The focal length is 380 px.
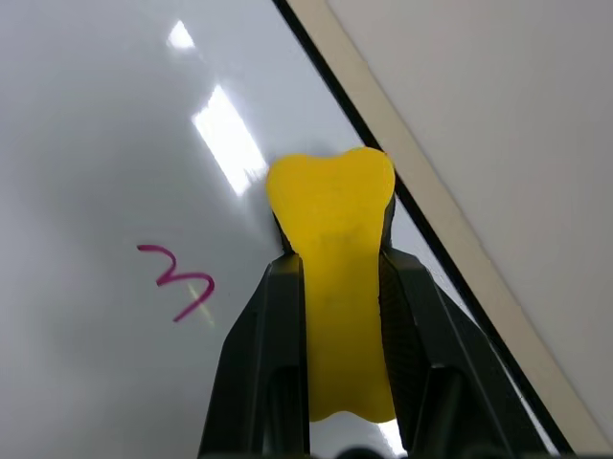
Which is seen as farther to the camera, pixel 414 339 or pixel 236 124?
pixel 236 124

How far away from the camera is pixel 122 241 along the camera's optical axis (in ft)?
0.394

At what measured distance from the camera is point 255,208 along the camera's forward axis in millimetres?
125

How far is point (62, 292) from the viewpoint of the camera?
0.117 meters

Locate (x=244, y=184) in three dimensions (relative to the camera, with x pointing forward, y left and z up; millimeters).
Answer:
(125, 19, 15)

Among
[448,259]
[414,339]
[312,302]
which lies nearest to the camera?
[414,339]

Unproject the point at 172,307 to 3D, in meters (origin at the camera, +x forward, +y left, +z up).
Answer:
(0.120, 0.041, -0.025)

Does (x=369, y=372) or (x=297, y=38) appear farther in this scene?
(x=297, y=38)

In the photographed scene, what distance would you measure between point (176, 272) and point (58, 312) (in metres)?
0.038

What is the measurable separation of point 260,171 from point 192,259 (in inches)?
1.42

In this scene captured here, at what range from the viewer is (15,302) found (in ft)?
0.377

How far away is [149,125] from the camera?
4.89 inches

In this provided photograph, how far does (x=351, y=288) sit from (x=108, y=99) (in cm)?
10.0

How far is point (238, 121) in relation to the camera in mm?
126

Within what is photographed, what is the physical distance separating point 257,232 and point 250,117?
0.039 m

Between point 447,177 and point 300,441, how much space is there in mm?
95

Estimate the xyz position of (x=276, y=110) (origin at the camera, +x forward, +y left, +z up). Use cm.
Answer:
(12.6, 0.8, 4.0)

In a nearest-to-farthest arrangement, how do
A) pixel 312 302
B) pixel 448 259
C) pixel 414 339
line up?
pixel 414 339, pixel 312 302, pixel 448 259

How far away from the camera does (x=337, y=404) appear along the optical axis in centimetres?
8.8

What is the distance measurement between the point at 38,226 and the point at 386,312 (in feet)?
0.358

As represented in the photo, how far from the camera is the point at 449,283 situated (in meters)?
0.122

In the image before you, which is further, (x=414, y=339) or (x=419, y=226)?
(x=419, y=226)

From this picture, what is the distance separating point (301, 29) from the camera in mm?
127
